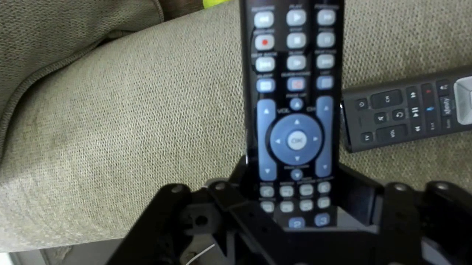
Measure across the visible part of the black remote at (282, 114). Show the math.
True span ~ 5.0 cm
Edges: (245, 114), (339, 114)
Apparent span = 339 - 245 = 94 px
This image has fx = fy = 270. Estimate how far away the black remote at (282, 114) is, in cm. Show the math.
Depth = focal length * true span / apparent span = 270 * 5.0 / 94 = 14.4 cm
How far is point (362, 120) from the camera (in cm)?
20.7
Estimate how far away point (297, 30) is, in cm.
13.3
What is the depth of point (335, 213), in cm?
15.8
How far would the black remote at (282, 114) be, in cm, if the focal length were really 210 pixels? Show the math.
Depth = focal length * true span / apparent span = 210 * 5.0 / 94 = 11.2 cm
